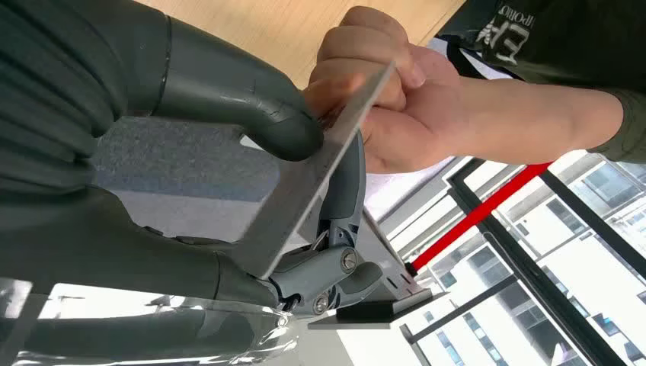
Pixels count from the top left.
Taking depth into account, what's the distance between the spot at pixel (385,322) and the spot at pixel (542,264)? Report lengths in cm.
254.0 cm

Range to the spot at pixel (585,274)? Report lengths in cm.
258.3 cm

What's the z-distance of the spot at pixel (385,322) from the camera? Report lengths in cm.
90.8 cm

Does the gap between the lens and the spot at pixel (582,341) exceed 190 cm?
yes

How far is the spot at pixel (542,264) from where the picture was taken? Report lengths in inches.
109.2 in

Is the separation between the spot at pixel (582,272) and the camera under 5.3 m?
yes

